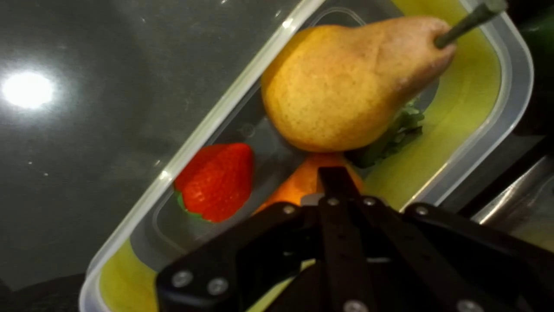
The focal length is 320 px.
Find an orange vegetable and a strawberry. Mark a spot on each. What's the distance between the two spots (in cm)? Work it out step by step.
Orange vegetable: at (299, 185), depth ≈ 18.1 cm
Strawberry: at (212, 183), depth ≈ 16.1 cm
Difference across the image ≈ 4.5 cm
Depth difference = 18.1 − 16.1 = 2.0 cm
Straight-line distance = √(difference across the image² + depth difference²) = √(4.5² + 2.0²) = 4.9 cm
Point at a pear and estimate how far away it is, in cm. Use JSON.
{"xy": [347, 73], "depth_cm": 12.9}
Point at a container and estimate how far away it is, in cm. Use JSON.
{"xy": [474, 103], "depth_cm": 17.2}
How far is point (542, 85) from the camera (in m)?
0.18
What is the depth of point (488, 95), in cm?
16.3
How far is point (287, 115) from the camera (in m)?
0.15
